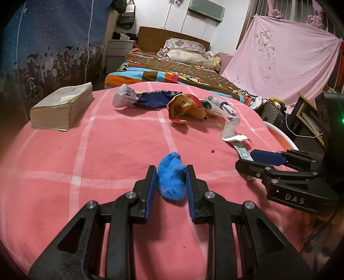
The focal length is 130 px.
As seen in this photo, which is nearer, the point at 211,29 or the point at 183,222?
the point at 183,222

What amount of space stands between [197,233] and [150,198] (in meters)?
0.059

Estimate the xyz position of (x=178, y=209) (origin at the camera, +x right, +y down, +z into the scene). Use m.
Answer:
(0.008, 0.066, 0.108)

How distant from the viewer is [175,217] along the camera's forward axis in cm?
10.1

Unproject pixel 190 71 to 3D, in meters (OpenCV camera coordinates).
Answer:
(0.232, -0.735, 1.344)

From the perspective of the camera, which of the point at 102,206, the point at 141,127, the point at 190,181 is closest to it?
the point at 102,206

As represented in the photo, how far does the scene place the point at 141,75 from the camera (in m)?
0.613

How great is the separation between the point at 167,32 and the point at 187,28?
44.2 cm

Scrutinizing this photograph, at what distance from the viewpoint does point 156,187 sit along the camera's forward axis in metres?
0.116

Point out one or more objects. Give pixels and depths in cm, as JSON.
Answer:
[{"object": "crumpled blue wad", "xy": [171, 183], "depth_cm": 10.9}, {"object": "pink checked tabletop", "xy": [107, 146], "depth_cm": 13.9}]

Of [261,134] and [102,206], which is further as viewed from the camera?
[261,134]

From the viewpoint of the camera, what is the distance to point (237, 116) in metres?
0.289

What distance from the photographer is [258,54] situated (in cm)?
115.8

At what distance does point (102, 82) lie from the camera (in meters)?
1.541

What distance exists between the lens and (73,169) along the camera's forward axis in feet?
0.345

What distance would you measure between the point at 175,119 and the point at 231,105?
21.1 centimetres

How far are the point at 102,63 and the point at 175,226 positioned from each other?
224.9cm

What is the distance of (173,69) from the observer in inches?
47.08
